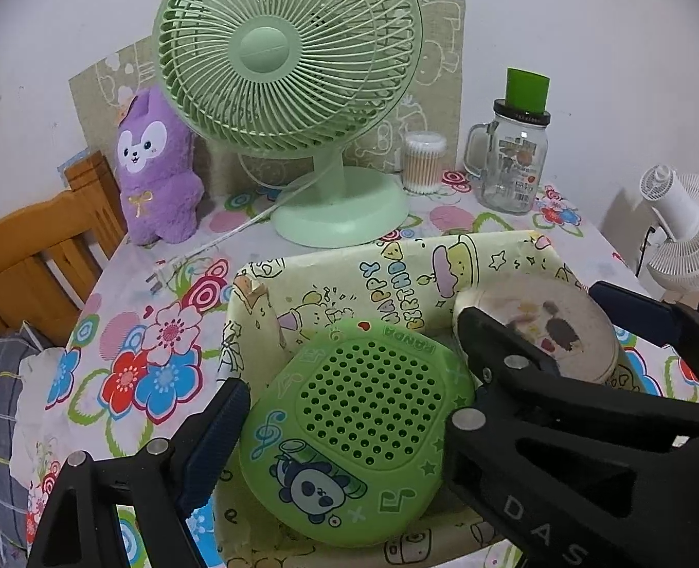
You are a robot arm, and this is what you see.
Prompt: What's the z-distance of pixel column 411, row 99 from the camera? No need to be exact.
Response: Roughly 40 cm.

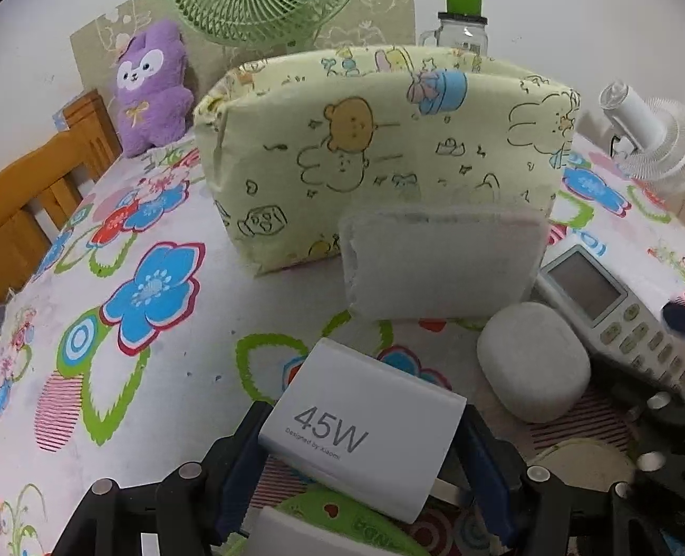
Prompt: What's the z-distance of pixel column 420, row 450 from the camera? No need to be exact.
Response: Roughly 8 cm.

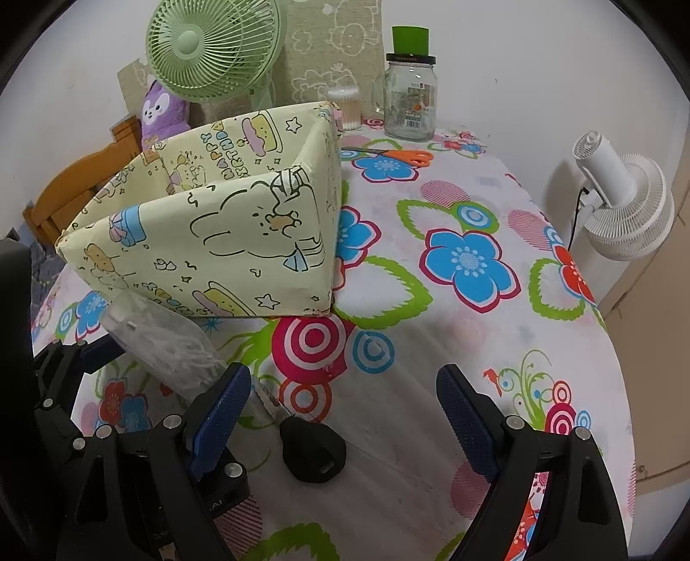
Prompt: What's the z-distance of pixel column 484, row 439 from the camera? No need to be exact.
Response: Roughly 7 cm.

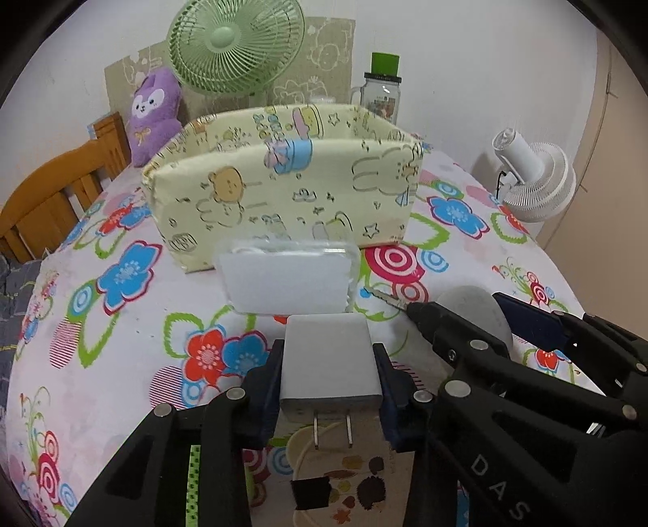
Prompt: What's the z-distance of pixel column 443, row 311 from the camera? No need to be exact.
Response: Roughly 10 cm.

